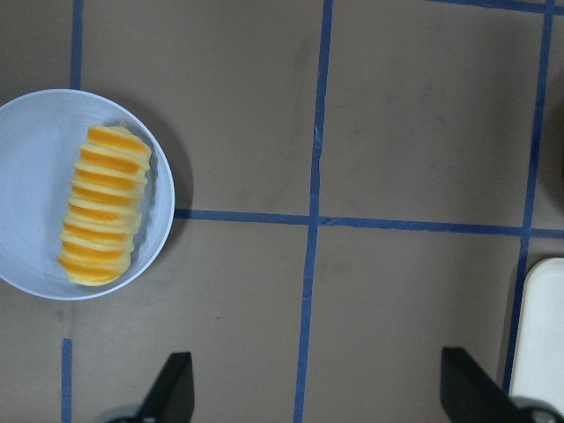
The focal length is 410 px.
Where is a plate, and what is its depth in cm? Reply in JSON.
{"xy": [44, 123], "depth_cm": 39.9}
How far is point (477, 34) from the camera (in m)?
0.427
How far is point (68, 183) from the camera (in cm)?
41.2
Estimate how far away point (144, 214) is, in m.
0.419
